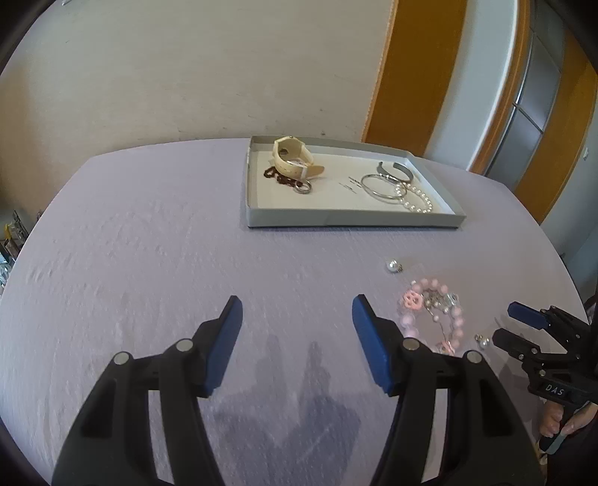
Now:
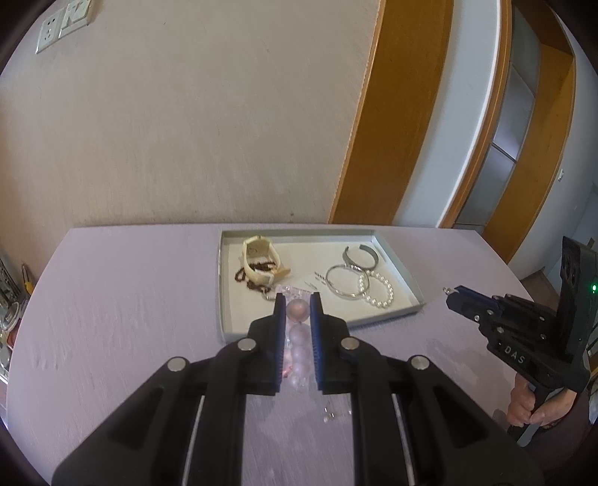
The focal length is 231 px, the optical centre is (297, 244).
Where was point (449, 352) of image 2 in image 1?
[493, 274]
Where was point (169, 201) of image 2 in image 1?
[197, 118]
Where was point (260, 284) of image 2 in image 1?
[292, 178]
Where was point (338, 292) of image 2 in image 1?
[375, 193]
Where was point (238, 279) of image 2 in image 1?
[267, 175]
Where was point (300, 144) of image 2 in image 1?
[332, 64]
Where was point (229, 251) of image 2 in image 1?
[258, 155]
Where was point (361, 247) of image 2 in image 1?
[395, 165]
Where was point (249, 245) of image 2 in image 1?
[280, 144]
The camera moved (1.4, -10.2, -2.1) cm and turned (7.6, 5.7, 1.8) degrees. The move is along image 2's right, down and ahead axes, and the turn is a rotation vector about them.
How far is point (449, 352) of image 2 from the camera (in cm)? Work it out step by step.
In image 1: (493, 274)
Lens distortion: too large to triangulate
Depth ≈ 26.9 cm
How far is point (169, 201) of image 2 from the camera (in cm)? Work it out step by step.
In image 1: (197, 118)
Lens distortion: too large to triangulate
Depth ≈ 38.8 cm
